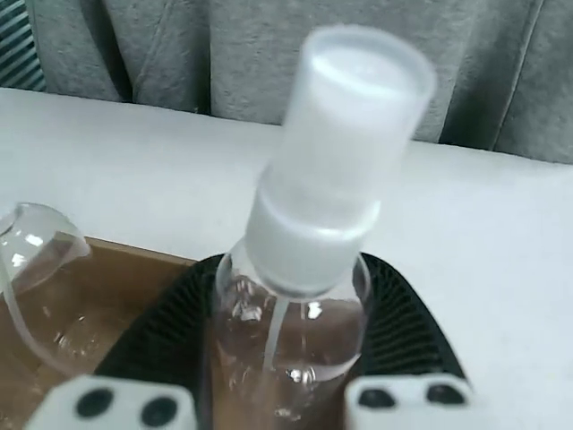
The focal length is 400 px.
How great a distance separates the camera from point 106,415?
0.068 metres

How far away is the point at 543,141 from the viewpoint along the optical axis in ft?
1.037

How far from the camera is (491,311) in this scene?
22.4cm

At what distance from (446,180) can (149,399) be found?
10.42 inches

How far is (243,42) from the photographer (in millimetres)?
296

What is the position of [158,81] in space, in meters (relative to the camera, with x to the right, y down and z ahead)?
(-0.120, -0.118, 0.357)

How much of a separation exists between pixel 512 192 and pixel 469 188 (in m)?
0.029

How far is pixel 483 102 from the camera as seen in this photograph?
325mm

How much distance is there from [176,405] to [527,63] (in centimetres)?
31.9

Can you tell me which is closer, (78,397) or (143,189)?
(78,397)

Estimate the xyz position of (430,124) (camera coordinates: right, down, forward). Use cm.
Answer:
(11.1, -7.5, 33.2)

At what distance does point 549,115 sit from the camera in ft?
1.006

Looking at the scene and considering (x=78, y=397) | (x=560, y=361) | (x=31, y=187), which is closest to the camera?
(x=78, y=397)

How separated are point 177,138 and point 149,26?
0.298 ft

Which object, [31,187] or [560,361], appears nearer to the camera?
[560,361]

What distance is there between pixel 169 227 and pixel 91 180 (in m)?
0.073

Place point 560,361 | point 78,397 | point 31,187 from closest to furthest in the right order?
point 78,397
point 560,361
point 31,187

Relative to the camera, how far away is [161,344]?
0.283 ft

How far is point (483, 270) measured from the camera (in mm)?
242

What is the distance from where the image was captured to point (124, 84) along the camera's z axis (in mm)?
400

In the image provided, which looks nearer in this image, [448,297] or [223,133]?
[448,297]

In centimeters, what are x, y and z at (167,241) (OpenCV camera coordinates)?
(-8.2, 1.7, 26.1)

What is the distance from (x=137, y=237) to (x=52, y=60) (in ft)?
0.803
